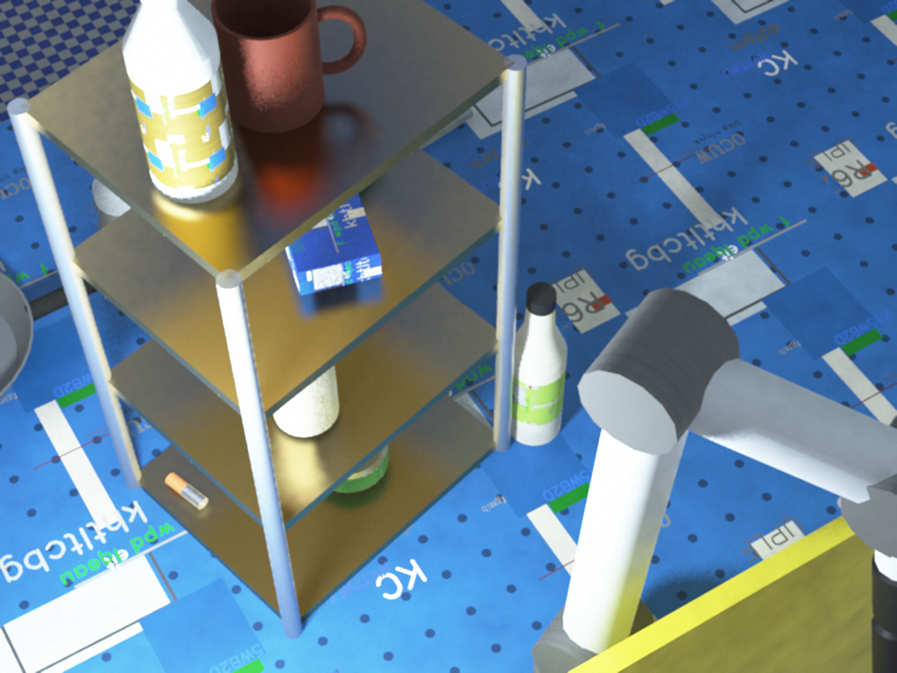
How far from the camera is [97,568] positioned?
5.659 ft

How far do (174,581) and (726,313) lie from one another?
0.692 m

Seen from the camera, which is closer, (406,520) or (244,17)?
(244,17)

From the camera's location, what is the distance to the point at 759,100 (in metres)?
2.111

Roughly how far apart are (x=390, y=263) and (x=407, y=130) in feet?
0.621

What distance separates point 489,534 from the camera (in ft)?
5.727

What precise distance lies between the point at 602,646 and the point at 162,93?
0.663 meters

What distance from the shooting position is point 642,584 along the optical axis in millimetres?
1444

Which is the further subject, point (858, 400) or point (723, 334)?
point (858, 400)

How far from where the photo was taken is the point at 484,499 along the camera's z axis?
1770 mm

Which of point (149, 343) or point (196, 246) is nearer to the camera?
point (196, 246)

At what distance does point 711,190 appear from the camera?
202.3 centimetres

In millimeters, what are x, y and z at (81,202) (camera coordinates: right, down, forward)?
(-444, -162, 2018)

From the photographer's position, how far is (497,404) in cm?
173.4

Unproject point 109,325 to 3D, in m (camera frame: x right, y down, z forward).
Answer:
(-0.389, -0.013, 1.909)

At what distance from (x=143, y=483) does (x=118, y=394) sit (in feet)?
0.589

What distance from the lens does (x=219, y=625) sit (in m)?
1.686

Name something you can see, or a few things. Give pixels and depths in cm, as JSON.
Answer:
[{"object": "box", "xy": [335, 251], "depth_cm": 143.2}, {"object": "bottle", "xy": [538, 370], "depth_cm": 169.6}]
